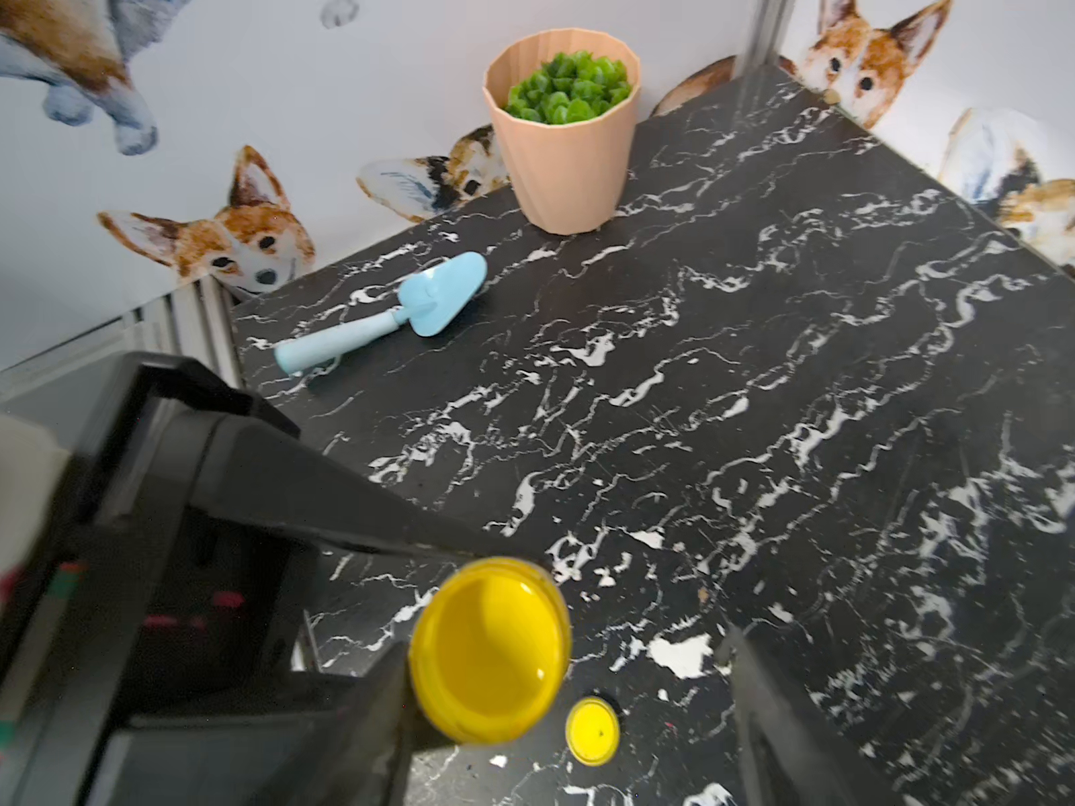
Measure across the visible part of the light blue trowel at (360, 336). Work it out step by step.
Physical size ~ 19.0 cm
Edge pixels: (288, 374), (486, 272)
Size in pixels = sqrt((486 - 288)**2 + (374 - 272)**2) = 223 px
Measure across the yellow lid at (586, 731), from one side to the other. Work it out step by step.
Physical size ~ 3.3 cm
Edge pixels: (566, 731), (619, 731)
Size in pixels = 619 - 566 = 53 px
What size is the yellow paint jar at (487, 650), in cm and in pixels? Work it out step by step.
Physical size ~ 3.1 cm
Edge pixels: (413, 632), (565, 670)
Size in pixels = sqrt((565 - 413)**2 + (670 - 632)**2) = 157 px
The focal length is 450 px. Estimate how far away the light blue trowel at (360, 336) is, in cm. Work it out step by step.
Distance = focal length * physical size / size in pixels = 450 * 19.0 / 223 = 38.3 cm
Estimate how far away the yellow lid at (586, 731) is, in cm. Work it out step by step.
Distance = focal length * physical size / size in pixels = 450 * 3.3 / 53 = 28.0 cm
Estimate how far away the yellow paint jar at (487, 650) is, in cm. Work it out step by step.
Distance = focal length * physical size / size in pixels = 450 * 3.1 / 157 = 8.9 cm
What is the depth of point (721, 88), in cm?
55.1
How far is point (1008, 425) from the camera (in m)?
0.35
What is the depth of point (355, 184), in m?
0.48
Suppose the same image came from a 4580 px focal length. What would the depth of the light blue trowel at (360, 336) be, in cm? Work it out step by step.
Distance = focal length * physical size / size in pixels = 4580 * 19.0 / 223 = 390.2 cm
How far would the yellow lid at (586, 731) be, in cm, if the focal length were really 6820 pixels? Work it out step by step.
Distance = focal length * physical size / size in pixels = 6820 * 3.3 / 53 = 424.6 cm
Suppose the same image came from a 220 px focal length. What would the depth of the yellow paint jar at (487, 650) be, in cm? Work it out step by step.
Distance = focal length * physical size / size in pixels = 220 * 3.1 / 157 = 4.3 cm
